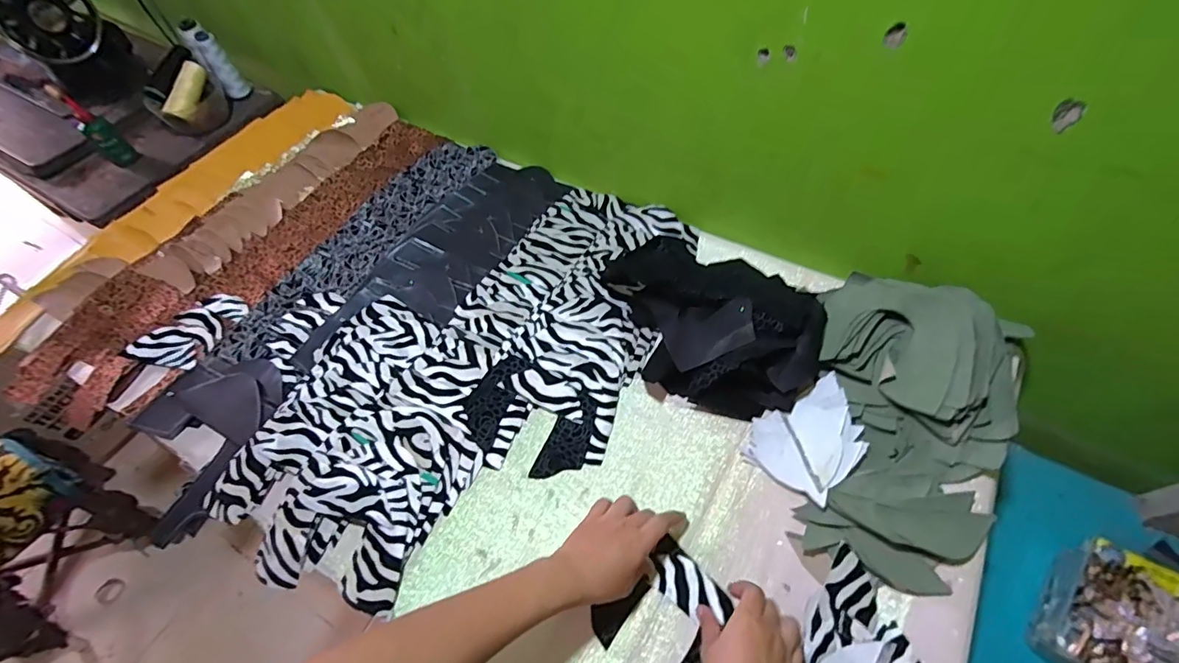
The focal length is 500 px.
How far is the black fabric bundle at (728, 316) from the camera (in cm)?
59.9
